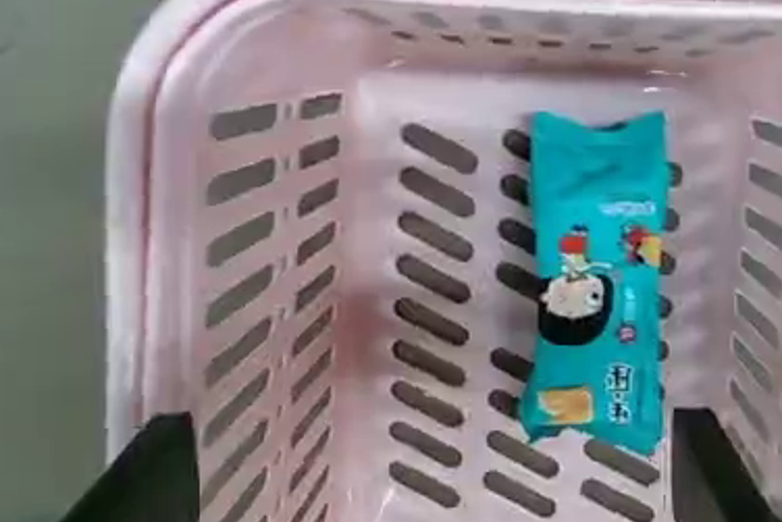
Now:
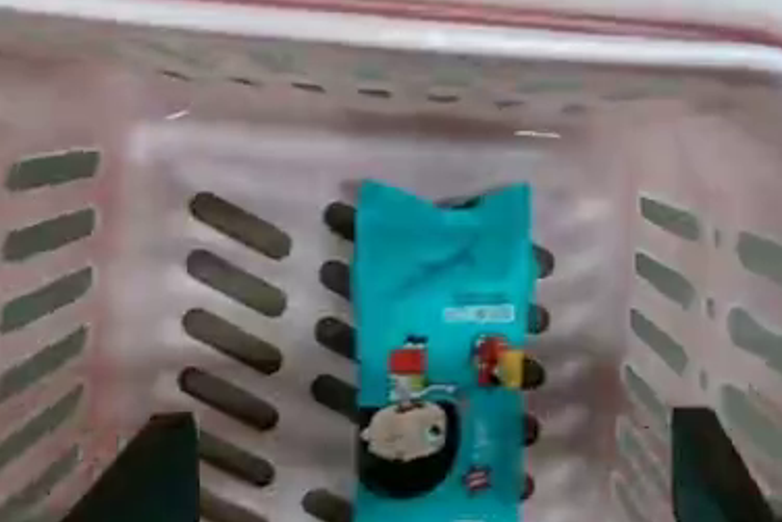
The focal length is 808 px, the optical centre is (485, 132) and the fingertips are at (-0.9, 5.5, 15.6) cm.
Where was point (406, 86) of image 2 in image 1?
[575, 38]
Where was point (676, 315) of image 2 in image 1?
[780, 206]
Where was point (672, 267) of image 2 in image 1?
[777, 171]
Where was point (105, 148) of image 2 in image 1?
[345, 91]
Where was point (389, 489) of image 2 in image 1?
[560, 339]
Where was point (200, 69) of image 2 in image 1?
[426, 31]
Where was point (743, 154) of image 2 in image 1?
out of view
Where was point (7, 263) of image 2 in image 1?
[300, 168]
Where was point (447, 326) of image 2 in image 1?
[602, 218]
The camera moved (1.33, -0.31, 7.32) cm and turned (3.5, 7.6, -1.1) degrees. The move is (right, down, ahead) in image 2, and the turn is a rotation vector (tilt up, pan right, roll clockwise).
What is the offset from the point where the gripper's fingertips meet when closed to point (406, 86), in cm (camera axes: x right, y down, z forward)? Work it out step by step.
In image 1: (575, 38)
Lens distortion: small
Without the rotation = (575, 38) rotated by (-3.5, -7.6, 1.1) degrees = (469, 89)
Shift in x = 469 − 406 = 63 px
Pixels from centre = 469 − 485 = -16 px
Depth = (focal length × move right − pixels from centre × move ahead) / shift = (808 × 1.33 − (-16) × 7.32) / 63 = (1074.64 − (-117.12)) / 63 = 1191.76 / 63 = 18.9 cm
Right of the camera = (x − centre x) × depth / focal length = (406 − 485) × 18.9 / 808 = -1.8 cm
Down from the camera = (y − centre y) × depth / focal length = (86 − 132) × 18.9 / 808 = -1.1 cm
From the fingertips = (right, down, depth) − fingertips = (-1.8, -1.1, 18.9) − (-0.9, 5.5, 15.6) = (-0.9, -6.6, 3.3) cm
Would the fingertips close on that exact spot? no
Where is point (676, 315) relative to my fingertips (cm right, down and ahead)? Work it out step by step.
In image 1: (780, 206)
Lens distortion: small
Without the rotation = (780, 206) rotated by (-3.5, -7.6, 1.1) degrees = (663, 257)
Shift in y = 257 − 315 = -58 px
Pixels from centre = 257 − 132 = 125 px
Depth = (focal length × move down − pixels from centre × move ahead) / shift = (808 × (-0.31) − 125 × 7.32) / (-58) = (-250.48 − 915) / (-58) = -1165.48 / (-58) = 20.1 cm
Right of the camera = (x − centre x) × depth / focal length = (676 − 485) × 20.1 / 808 = 4.8 cm
Down from the camera = (y − centre y) × depth / focal length = (315 − 132) × 20.1 / 808 = 4.6 cm
From the fingertips = (right, down, depth) − fingertips = (4.8, 4.6, 20.1) − (-0.9, 5.5, 15.6) = (5.7, -0.9, 4.5) cm
Would the fingertips close on that exact spot? no
